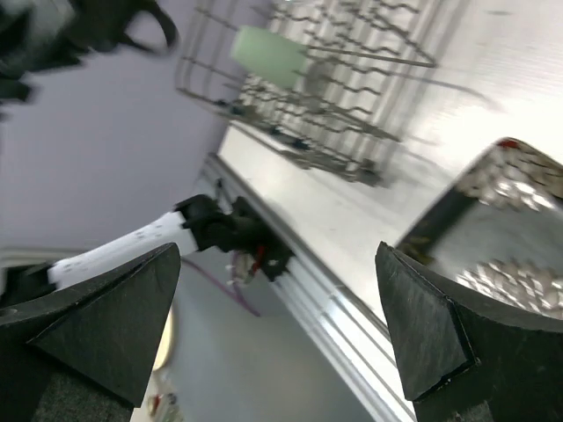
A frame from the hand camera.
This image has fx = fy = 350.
The depth of the surface at (489, 299) is 0.086 metres.
The depth of the surface at (372, 381) is 0.426 metres.
In this image, the depth of the surface at (353, 365) is roughly 0.451 metres.
The surface at (530, 377) has a depth from the camera of 0.055 metres.
